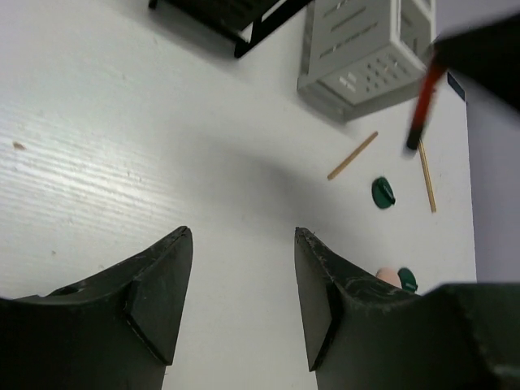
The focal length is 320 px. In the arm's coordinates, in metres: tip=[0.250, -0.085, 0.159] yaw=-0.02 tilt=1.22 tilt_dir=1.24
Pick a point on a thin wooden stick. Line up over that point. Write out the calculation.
Thin wooden stick: pixel (369, 140)
Spot straight below the gripper: (132, 248)
Offset right in the image ≈ 0.348 m
Offset up in the image ≈ 0.182 m
Image right, in the arm's axes = (cos(yaw), sin(yaw)) = (cos(-0.02), sin(-0.02)) = (1.000, -0.020)
Image up, in the arm's axes = (-sin(yaw), cos(yaw)) = (0.020, 1.000)
Move = offset right × image right + offset up × image up = 0.348 × (1.000, -0.020) + 0.182 × (0.020, 1.000) = (0.352, 0.175) m
Target = tip + move = (0.250, -0.085) + (0.352, 0.175) = (0.602, 0.090) m
Length of the move = √(0.352² + 0.175²) = 0.393 m
Lined up before the move (within 0.02 m)? 0.393 ≥ 0.02, so no
